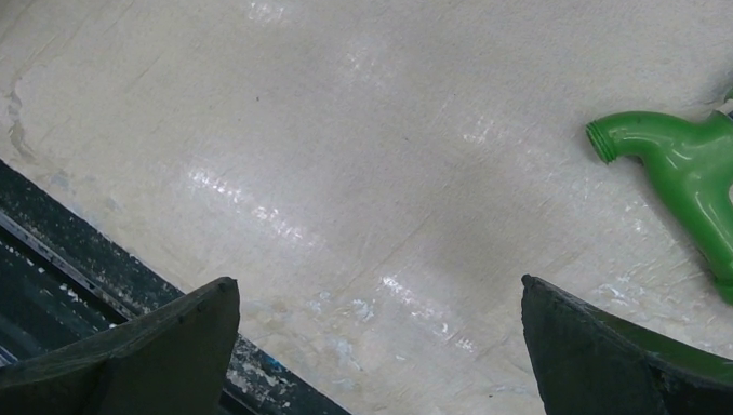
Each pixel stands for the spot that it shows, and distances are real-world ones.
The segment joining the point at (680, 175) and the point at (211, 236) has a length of 227 mm.
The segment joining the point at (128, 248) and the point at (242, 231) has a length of 74 mm.
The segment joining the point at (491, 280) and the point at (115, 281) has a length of 214 mm.
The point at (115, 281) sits 278 mm from the camera.
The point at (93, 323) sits 280 mm from the camera.
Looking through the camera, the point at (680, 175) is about 183 mm away.
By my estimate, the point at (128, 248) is 274 mm from the camera.
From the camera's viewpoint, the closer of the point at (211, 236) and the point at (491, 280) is the point at (491, 280).
